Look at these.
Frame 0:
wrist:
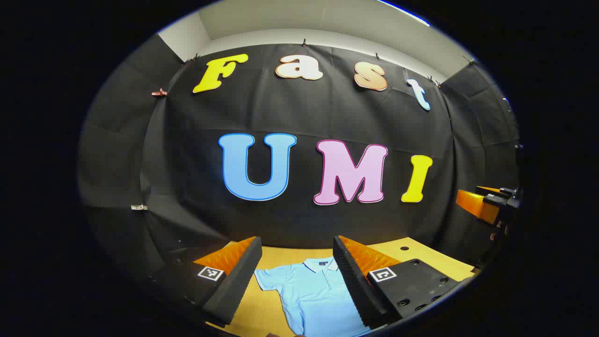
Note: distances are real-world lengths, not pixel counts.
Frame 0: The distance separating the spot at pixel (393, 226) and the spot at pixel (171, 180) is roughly 125 cm.
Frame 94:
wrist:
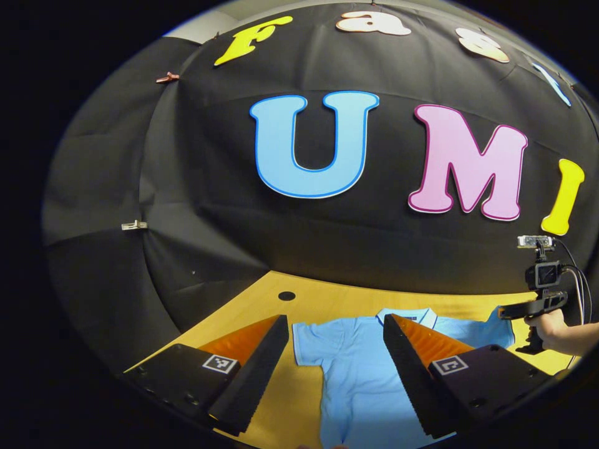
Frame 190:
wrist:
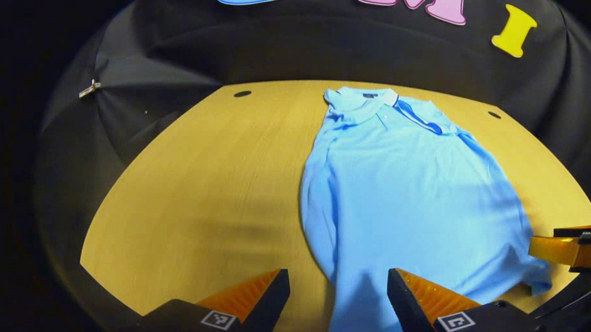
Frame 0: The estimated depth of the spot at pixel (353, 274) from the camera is 7 cm.
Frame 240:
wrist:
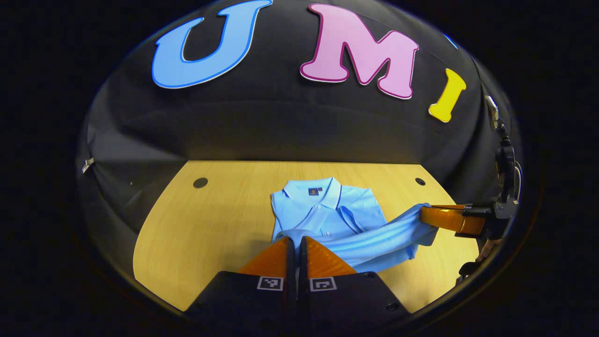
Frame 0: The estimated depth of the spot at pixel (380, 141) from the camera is 63 cm.
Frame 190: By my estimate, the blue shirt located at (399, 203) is 21 cm from the camera.
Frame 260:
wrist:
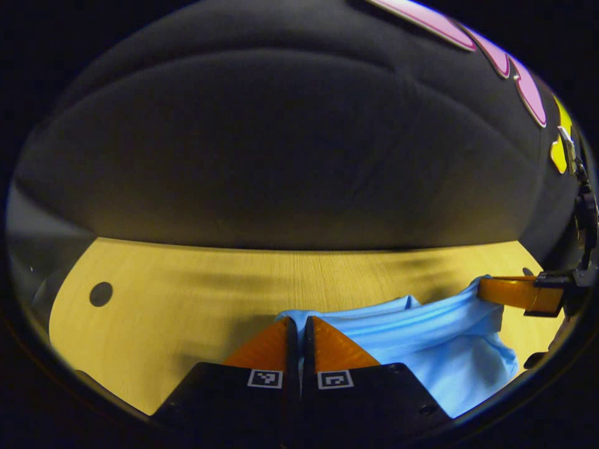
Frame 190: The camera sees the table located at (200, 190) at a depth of 26 cm.
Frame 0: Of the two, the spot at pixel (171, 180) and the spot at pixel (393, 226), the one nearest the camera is the spot at pixel (171, 180).
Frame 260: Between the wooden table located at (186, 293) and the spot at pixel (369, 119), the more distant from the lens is the wooden table located at (186, 293).
